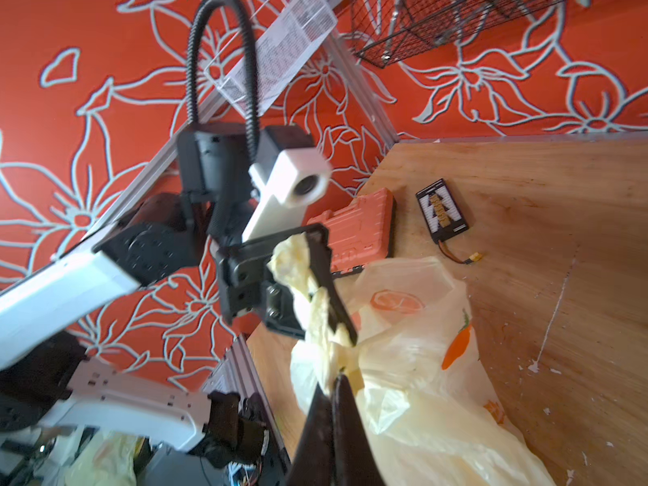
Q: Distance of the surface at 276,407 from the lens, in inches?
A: 22.3 in.
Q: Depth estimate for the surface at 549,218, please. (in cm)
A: 41.1 cm.
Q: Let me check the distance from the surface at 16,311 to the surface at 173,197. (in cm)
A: 17.1 cm.
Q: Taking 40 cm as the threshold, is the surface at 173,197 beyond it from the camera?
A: No.
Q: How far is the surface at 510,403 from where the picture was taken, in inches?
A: 12.7 in.
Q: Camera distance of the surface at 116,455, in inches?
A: 29.7 in.
